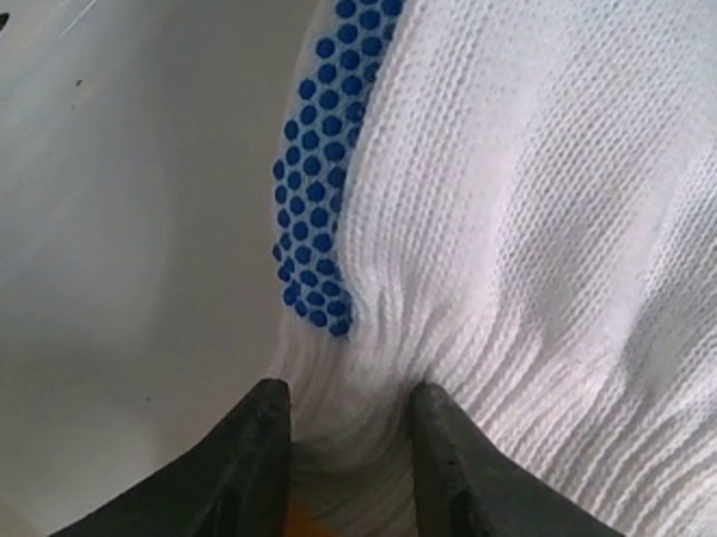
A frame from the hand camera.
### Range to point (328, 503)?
I'd estimate 14.1 cm.

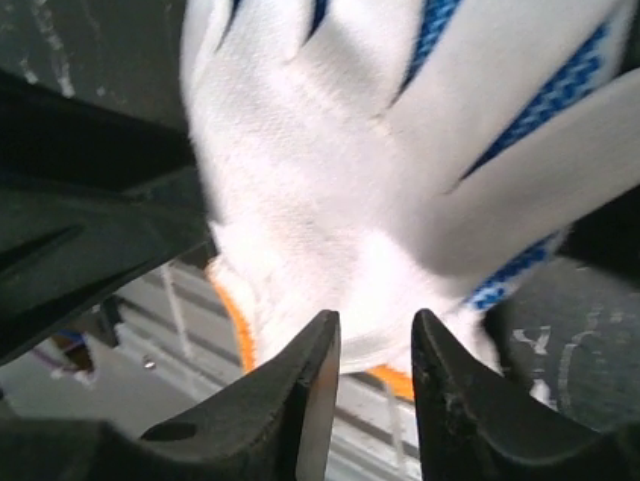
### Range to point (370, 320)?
I'd estimate 18.9 cm.

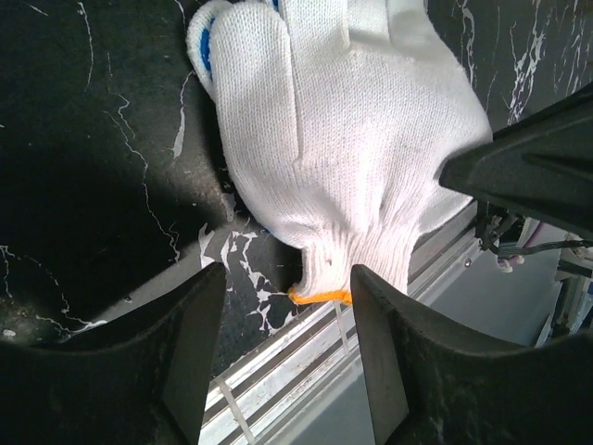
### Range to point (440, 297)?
I'd estimate 35.5 cm.

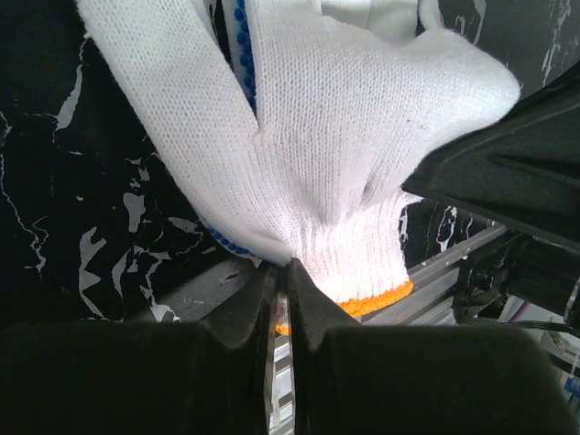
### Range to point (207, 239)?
I'd estimate 14.6 cm.

